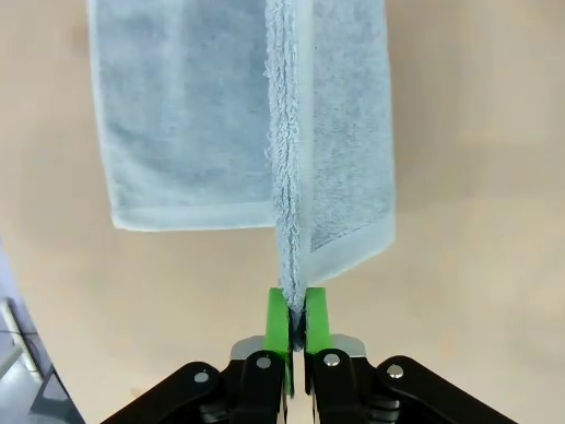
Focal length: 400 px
Q1. At what distance from the camera does the towel located at [190, 102] appear?
A1. Maybe 24.4 cm.

Q2. How far is the towel located at [190, 102] located from the point at [492, 271]?
A2. The distance is about 24.8 cm.

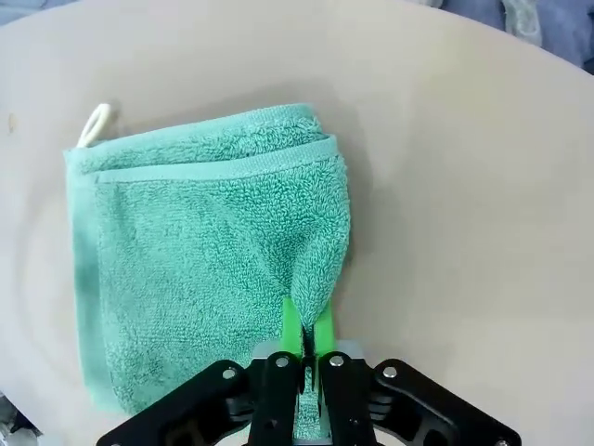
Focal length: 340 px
Q3. At what distance from the camera does the green towel located at [205, 252] appear?
A3. Maybe 15.0 cm.

Q4. How far is the point at [427, 290] located from the green towel located at [205, 252]?
A4. The distance is about 10.9 cm.

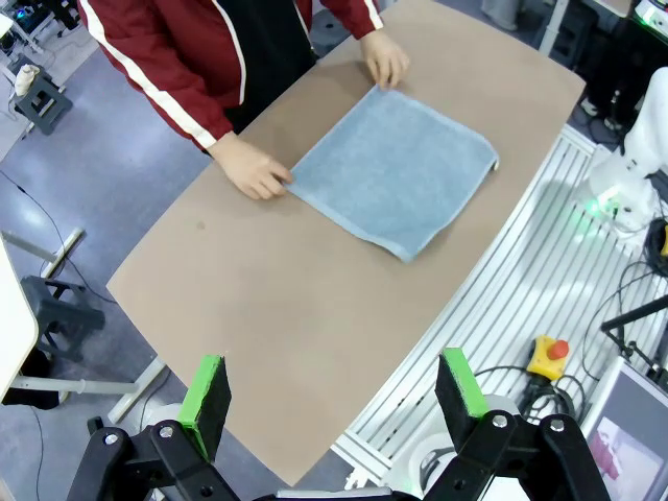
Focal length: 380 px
Q5. At what distance from the camera does the red button located at [561, 348] appear?
A5. Maybe 64.4 cm.

Q6. How far is the towel located at [395, 170] located from the point at [102, 210]?
A6. The distance is about 189.1 cm.

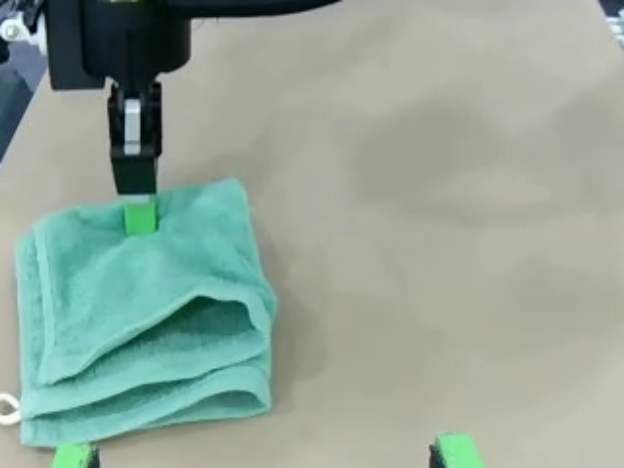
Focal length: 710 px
Q7. At what distance from the camera does the point at [504, 149] appear?
A7. Maybe 58.3 cm.

Q8. How far is the point at [431, 34] located from the green towel located at [153, 311]?
A8. The distance is about 42.7 cm.

